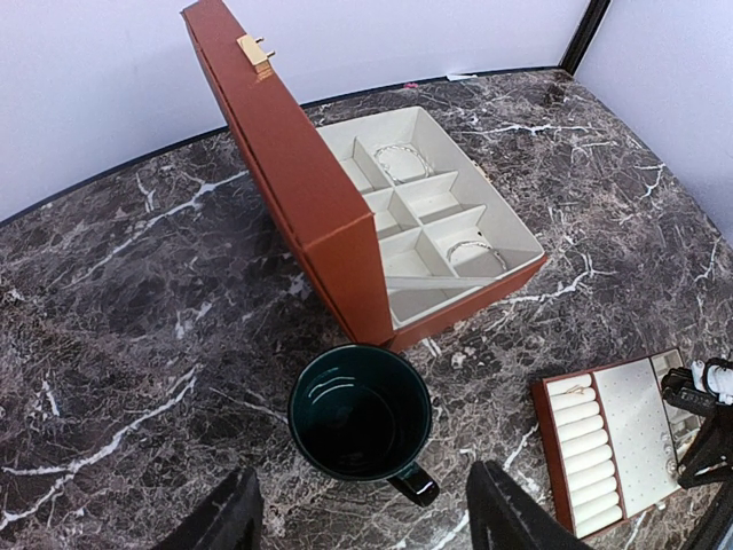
Prompt: the depth at the spot at column 647, row 136? Round it.
Response: 0.64 m.

Prompt: the depth at the spot at column 700, row 288? Round it.
Response: 0.42 m.

Prompt: the depth at the spot at column 457, row 305? Round it.
Response: 0.31 m.

Prompt: the depth at the spot at column 104, row 226? Round it.
Response: 0.37 m.

Prompt: the depth at the spot at column 580, row 220? Round it.
Response: 0.45 m.

Prompt: the depth at the spot at column 493, row 196? Round it.
Response: 0.37 m.

Prompt: How far apart are the spot at column 457, row 305 and the spot at column 104, row 226 in real space, point to point? Round it.
Response: 0.37 m.

Prompt: Checking: how far is the spot at column 367, row 367 from my camera right now? Round it.
Response: 0.27 m.

